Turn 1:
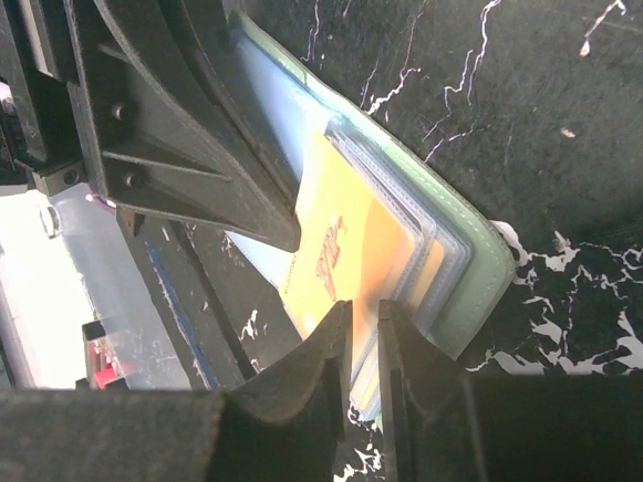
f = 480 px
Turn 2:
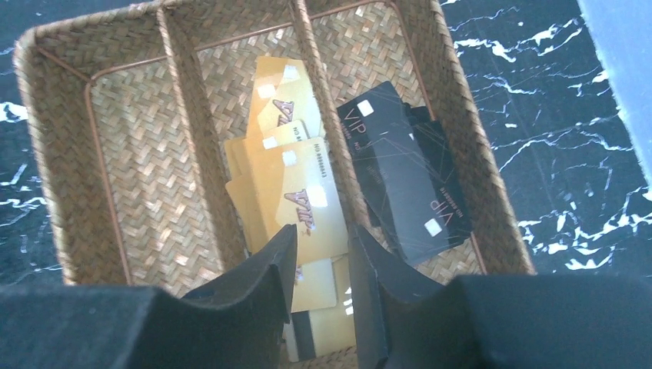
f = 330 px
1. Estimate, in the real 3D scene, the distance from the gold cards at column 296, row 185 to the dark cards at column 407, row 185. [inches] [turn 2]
Approximately 3.2 inches.
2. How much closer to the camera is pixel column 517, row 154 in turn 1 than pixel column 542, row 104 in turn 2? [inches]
5.9 inches.
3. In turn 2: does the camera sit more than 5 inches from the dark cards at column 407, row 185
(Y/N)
Y.
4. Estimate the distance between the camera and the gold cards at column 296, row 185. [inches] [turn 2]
Approximately 9.5 inches.
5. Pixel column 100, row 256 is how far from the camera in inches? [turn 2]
Approximately 8.3 inches.
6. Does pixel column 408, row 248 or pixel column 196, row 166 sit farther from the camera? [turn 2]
Pixel column 408, row 248.
